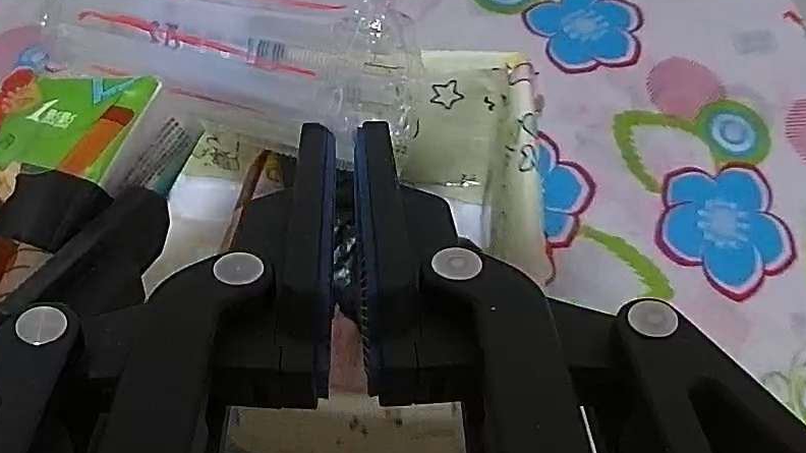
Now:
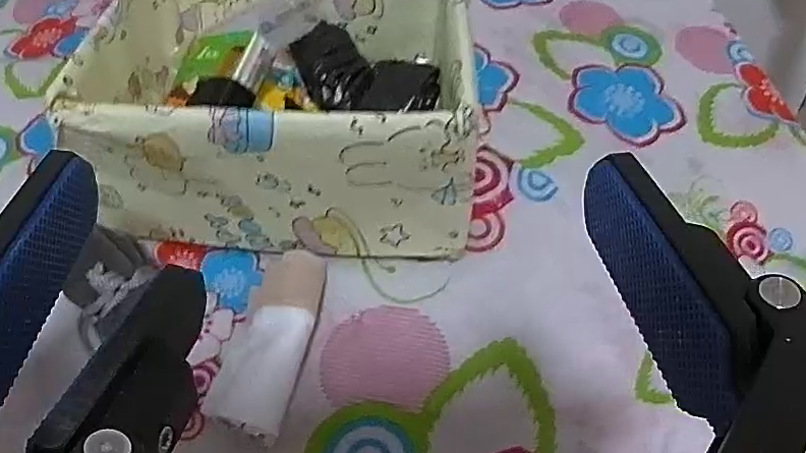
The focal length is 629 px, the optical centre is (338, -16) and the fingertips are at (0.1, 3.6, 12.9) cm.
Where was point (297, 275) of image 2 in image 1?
out of view
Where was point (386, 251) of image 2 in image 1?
out of view
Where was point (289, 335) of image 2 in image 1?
out of view
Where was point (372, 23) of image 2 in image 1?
[405, 143]
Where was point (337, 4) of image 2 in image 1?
[364, 111]
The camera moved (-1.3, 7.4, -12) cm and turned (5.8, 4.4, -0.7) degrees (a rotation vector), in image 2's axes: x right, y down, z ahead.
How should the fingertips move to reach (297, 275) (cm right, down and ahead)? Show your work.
In image 1: out of view, so can't triangulate
Depth by eye ≈ 26.6 cm
Right of the camera ≈ -1.9 cm
Down from the camera ≈ 13.4 cm
From the fingertips = (right, down, depth) − fingertips = (-1.9, 13.4, 26.6) − (0.1, 3.6, 12.9) = (-2.0, 9.8, 13.7) cm
Between the fingers? no
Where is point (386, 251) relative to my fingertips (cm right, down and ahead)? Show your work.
In image 1: out of view, so can't triangulate
Depth by eye ≈ 28.3 cm
Right of the camera ≈ 2.3 cm
Down from the camera ≈ 12.9 cm
From the fingertips = (right, down, depth) − fingertips = (2.3, 12.9, 28.3) − (0.1, 3.6, 12.9) = (2.2, 9.3, 15.4) cm
Between the fingers? no
